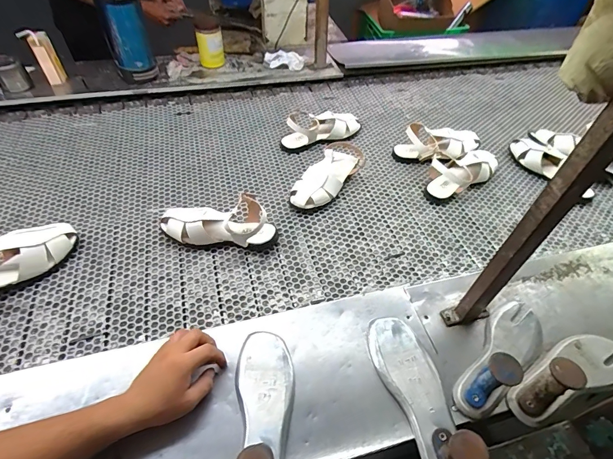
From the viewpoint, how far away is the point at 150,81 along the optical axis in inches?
48.89

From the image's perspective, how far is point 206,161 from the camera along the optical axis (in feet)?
3.391

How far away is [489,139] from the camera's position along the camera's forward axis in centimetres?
119.2

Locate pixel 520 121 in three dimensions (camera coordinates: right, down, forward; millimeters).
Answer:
(721, -363, 1250)

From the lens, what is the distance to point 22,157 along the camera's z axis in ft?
3.390

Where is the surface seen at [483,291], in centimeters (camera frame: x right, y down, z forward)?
(28.7, 10.0, 60.4)

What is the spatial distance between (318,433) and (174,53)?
1.359m

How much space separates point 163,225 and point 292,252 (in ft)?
0.911

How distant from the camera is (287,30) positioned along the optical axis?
1.481m

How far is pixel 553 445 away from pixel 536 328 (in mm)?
188

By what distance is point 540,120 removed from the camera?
1.251 metres

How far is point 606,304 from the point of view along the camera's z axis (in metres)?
0.716

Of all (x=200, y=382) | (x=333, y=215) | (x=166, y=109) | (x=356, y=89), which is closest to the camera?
(x=200, y=382)

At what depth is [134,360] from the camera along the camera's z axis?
0.625 metres

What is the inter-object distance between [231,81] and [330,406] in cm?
112.3

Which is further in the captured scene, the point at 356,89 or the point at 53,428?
the point at 356,89

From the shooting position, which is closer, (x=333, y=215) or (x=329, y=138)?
(x=333, y=215)

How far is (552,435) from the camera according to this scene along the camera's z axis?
54.1cm

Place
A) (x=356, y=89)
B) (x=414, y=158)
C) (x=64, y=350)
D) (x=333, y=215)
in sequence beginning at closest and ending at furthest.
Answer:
1. (x=64, y=350)
2. (x=333, y=215)
3. (x=414, y=158)
4. (x=356, y=89)

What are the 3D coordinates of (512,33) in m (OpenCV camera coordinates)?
(1.110, -1.058, 2.001)

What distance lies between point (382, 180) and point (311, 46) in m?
0.918

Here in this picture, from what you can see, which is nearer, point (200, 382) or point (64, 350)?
point (200, 382)

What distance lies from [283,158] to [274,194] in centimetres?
15.9
